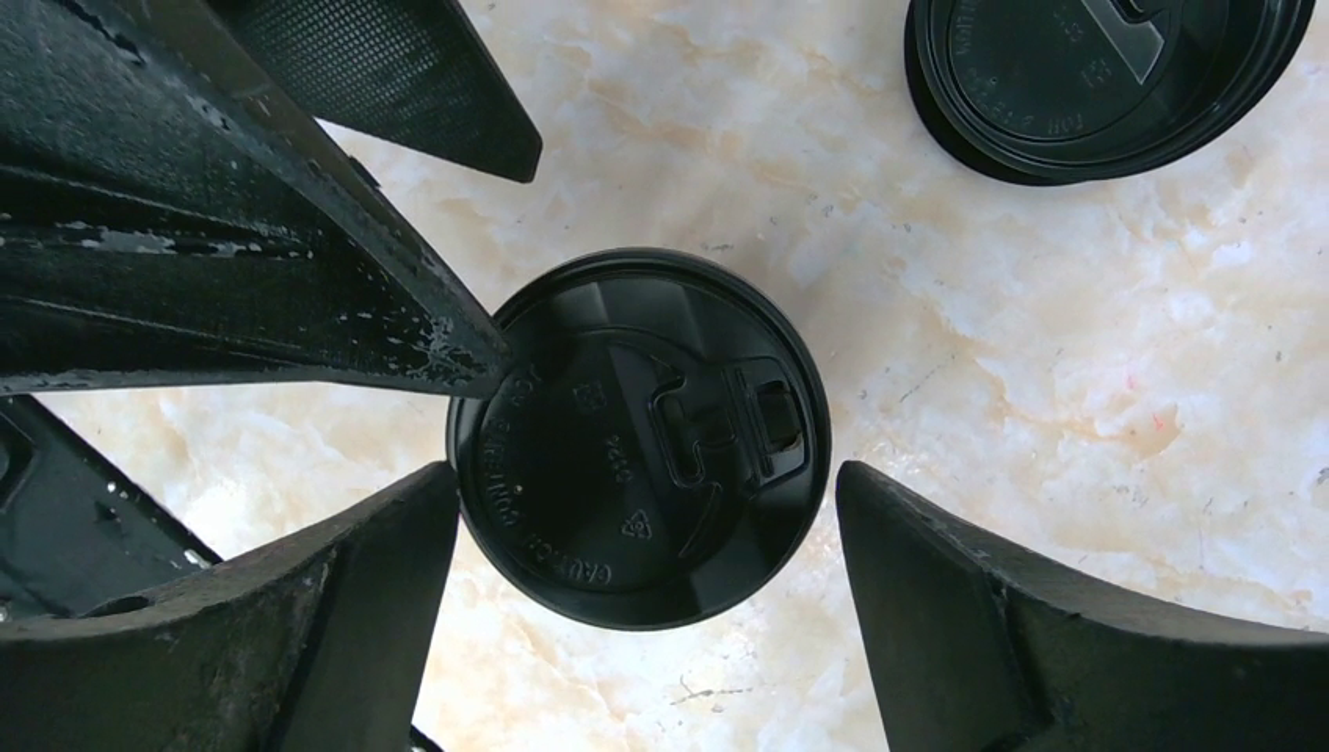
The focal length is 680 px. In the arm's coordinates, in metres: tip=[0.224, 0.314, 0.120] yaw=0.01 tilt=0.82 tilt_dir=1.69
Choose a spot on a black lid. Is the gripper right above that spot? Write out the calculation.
Black lid: at (638, 455)
Going straight down, the gripper lands at: (647, 473)
Error right in the picture ≈ 0.000 m
Error up in the picture ≈ 0.005 m
Picture right, in the arm's axes = (cos(yaw), sin(yaw)) = (cos(0.01), sin(0.01)) = (1.000, 0.010)
Picture up, in the arm's axes = (-sin(yaw), cos(yaw)) = (-0.010, 1.000)
Move = error right × picture right + error up × picture up = 0.000 × (1.000, 0.010) + 0.005 × (-0.010, 1.000) = (0.000, 0.005) m
New position = tip + move = (0.224, 0.314) + (0.000, 0.005) = (0.224, 0.319) m
Length of the move = √(0.000² + 0.005²) = 0.005 m
Lined up (within 0.02 m)? 0.005 < 0.02, so yes
